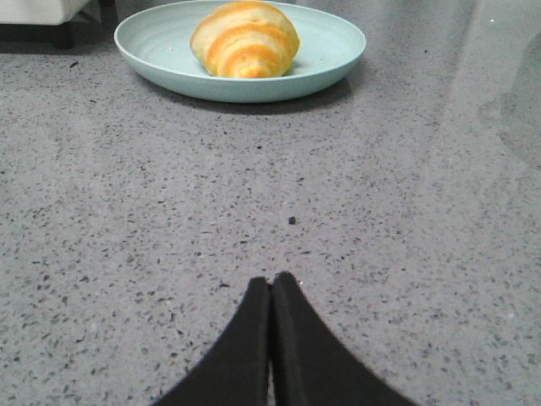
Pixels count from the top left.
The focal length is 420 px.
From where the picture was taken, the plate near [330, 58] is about 37 centimeters away.
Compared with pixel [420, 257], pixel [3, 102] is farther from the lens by 10 centimeters.
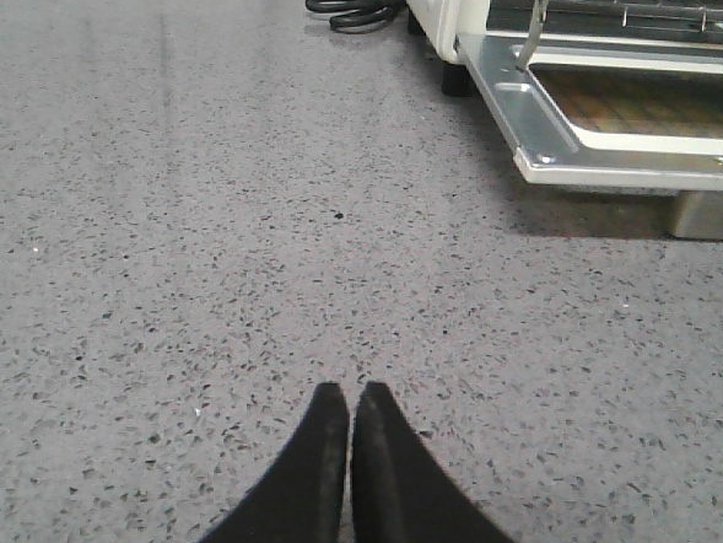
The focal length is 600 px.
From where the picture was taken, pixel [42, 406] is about 17 centimeters away.
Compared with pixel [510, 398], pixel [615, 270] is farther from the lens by 6 centimeters.
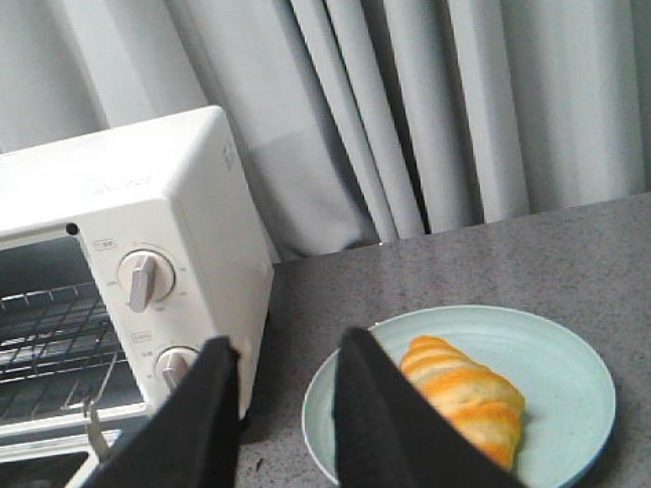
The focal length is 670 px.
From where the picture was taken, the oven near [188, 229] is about 43 centimeters away.
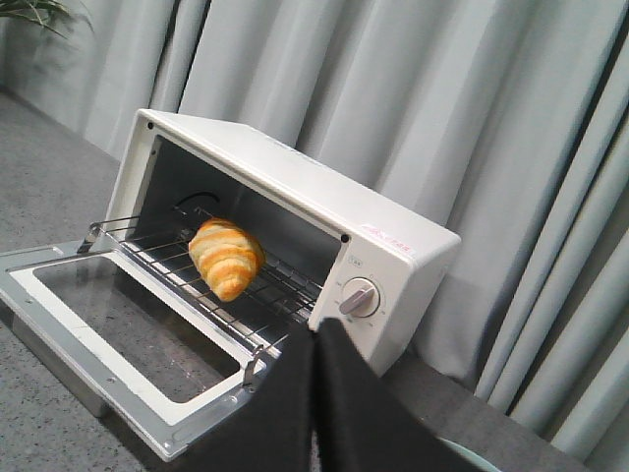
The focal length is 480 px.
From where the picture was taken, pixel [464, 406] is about 65 centimeters away.
